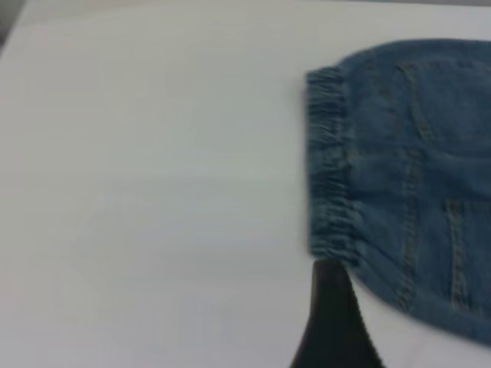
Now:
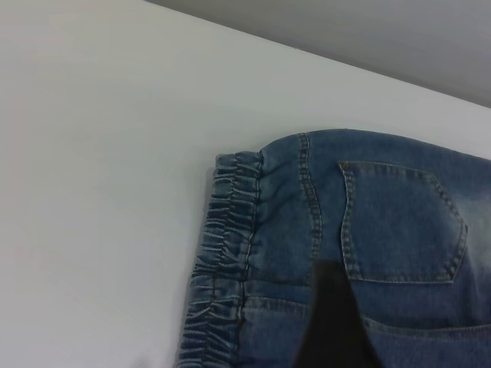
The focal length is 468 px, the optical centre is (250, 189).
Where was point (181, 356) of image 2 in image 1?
[311, 198]
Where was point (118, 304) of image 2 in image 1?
[260, 178]
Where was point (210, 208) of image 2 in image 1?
[308, 108]
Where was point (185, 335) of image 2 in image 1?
[310, 186]
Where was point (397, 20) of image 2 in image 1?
out of view
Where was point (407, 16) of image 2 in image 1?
out of view
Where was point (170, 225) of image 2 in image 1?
[282, 128]
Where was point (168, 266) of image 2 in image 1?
[287, 152]
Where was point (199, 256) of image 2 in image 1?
[308, 140]
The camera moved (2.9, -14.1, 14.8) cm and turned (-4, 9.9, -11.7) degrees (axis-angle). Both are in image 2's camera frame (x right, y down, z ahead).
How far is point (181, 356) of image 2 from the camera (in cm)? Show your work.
In image 1: (311, 198)
Lens distortion: small
Corrected for the turn = (311, 198) rotated by (4, -9.9, 11.7) degrees = (231, 169)
Shift in y = 169 - 356 = -187 px
Pixels from centre = 169 - 189 = -20 px
Depth = (focal length * move down - pixels from centre * move ahead) / shift = (468 * (-14.1) - (-20) * 14.8) / (-187) = (-6598.8 - (-296)) / (-187) = -6302.8 / (-187) = 33.7 cm
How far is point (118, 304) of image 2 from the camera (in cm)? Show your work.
In image 1: (260, 178)
Lens distortion: small
Corrected for the turn = (260, 178) rotated by (4, -9.9, 11.7) degrees = (184, 139)
Shift in y = 139 - 304 = -165 px
Pixels from centre = 139 - 189 = -50 px
Depth = (focal length * move down - pixels from centre * move ahead) / shift = (468 * (-14.1) - (-50) * 14.8) / (-165) = (-6598.8 - (-740)) / (-165) = -5858.8 / (-165) = 35.5 cm
